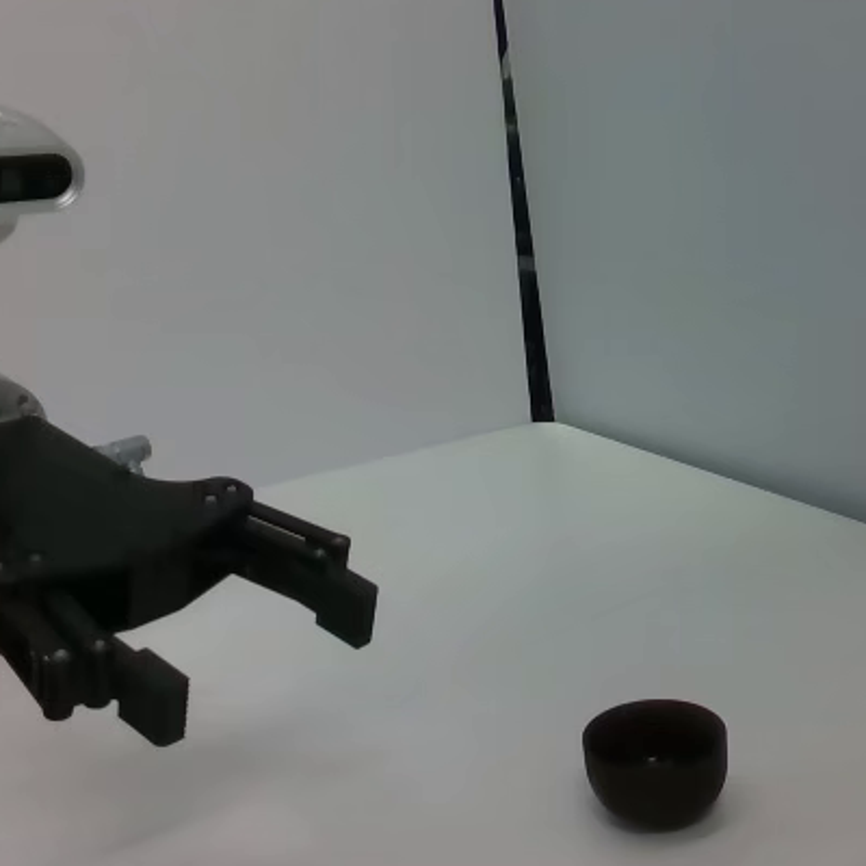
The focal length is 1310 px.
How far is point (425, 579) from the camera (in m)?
0.715
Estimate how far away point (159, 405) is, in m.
0.884
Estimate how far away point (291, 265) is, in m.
0.912
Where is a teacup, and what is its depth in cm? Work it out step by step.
Pixel: (654, 758)
Opposite edges: (585, 765), (726, 765)
Size in pixels = 726 - 585 = 141 px
True size ≈ 4.8 cm
Distance = focal length × true size / size in pixels = 1310 × 4.8 / 141 = 44.6 cm
